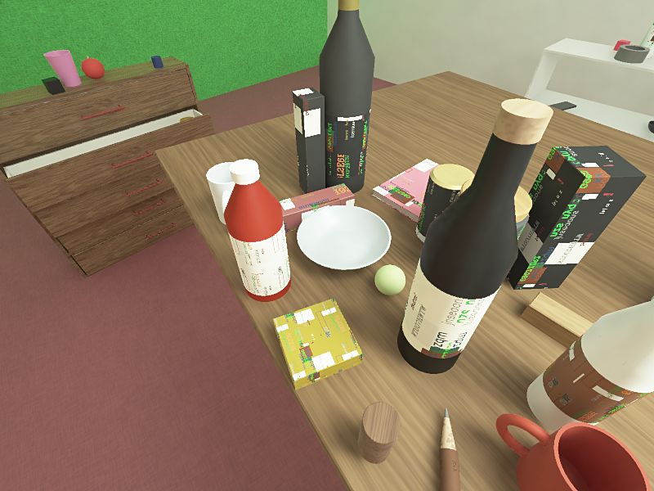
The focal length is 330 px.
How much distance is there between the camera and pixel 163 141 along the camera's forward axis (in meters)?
1.437

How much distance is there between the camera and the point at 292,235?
567 millimetres

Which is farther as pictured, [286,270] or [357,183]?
[357,183]

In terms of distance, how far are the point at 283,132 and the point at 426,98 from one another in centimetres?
46.5

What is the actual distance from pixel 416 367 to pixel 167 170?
0.638 metres

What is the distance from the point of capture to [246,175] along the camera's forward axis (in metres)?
0.344

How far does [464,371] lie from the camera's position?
0.395 metres

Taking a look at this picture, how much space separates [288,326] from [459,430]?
221 millimetres

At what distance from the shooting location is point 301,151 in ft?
1.949

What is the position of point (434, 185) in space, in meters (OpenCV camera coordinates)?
(0.155, -0.087, 0.473)

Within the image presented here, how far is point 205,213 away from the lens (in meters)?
0.609

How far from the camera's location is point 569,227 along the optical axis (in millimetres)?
395

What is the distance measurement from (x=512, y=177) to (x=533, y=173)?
1.894 feet

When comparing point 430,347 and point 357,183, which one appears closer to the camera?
point 430,347

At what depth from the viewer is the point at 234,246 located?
1.332ft

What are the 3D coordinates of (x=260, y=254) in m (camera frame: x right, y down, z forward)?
(-0.081, 0.011, 0.401)

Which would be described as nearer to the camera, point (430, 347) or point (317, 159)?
point (430, 347)
